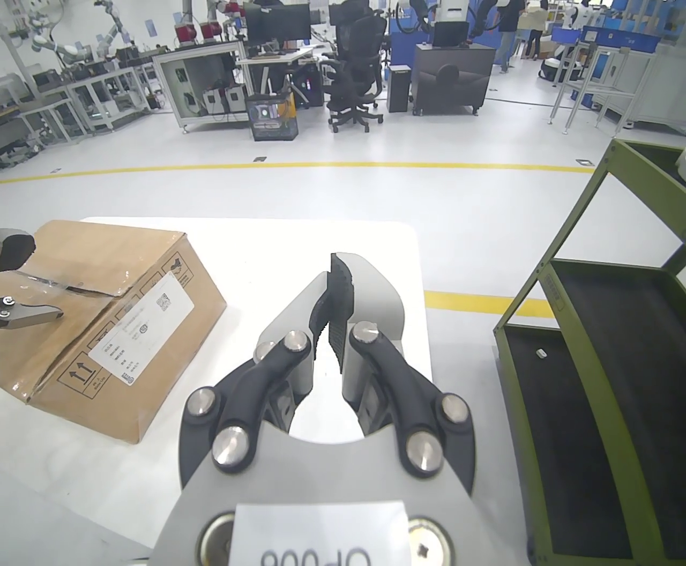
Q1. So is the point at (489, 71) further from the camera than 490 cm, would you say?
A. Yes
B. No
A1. B.

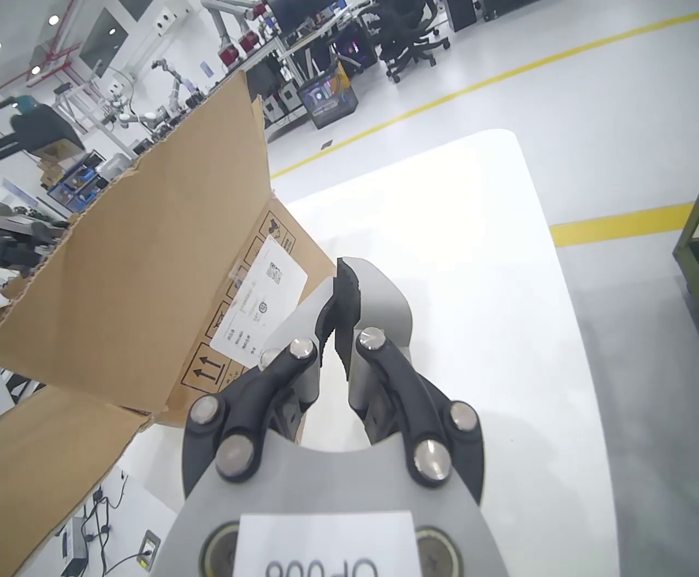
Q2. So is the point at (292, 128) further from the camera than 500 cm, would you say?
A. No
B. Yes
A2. A.

